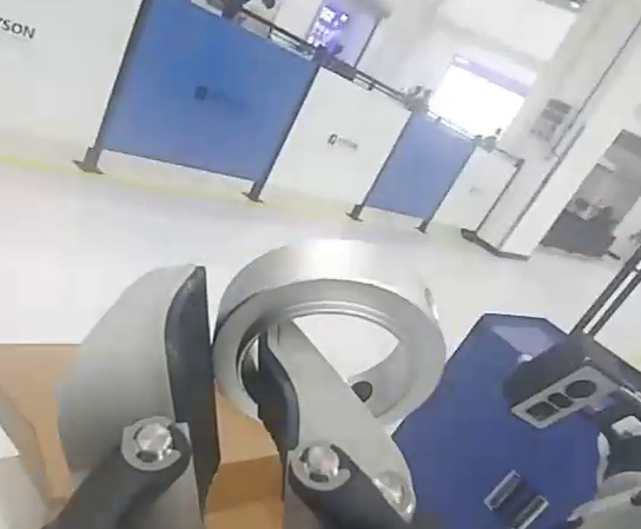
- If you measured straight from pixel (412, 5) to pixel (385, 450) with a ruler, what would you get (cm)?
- 735.2 centimetres
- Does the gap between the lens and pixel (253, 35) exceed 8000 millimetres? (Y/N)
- N
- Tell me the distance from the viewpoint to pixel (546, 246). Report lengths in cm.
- 736.3 centimetres
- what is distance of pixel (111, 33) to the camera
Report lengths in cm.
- 297.6 centimetres
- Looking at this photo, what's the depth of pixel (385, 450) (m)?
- 0.097 metres
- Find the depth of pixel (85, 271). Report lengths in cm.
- 233.5 centimetres
